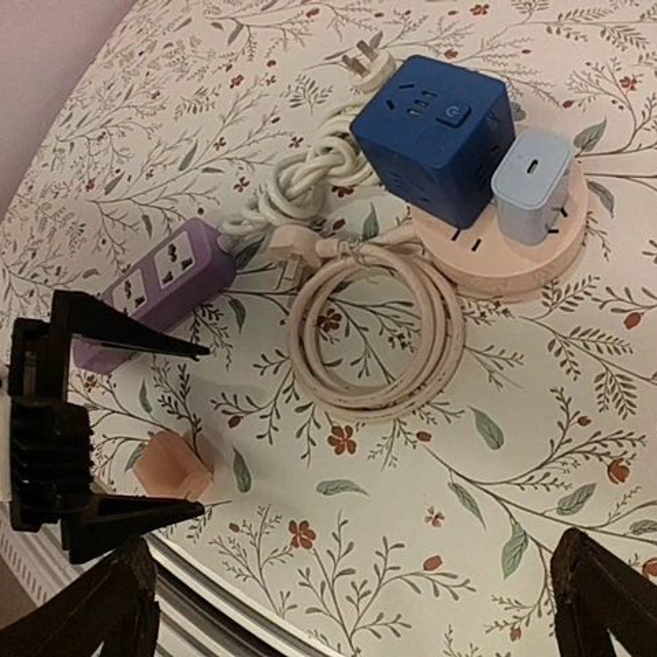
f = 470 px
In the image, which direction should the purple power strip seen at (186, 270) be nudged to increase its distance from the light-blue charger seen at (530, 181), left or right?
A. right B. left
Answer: B.
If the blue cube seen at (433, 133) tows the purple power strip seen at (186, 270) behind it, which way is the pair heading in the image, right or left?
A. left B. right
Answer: B.
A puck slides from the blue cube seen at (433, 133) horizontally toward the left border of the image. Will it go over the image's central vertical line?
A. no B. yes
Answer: B.
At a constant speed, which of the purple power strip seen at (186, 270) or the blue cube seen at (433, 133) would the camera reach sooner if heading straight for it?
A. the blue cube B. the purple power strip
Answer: A.
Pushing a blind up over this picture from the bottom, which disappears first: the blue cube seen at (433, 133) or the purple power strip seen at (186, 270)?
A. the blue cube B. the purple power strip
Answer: B.
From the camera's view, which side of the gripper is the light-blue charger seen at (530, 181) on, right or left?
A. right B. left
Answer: A.
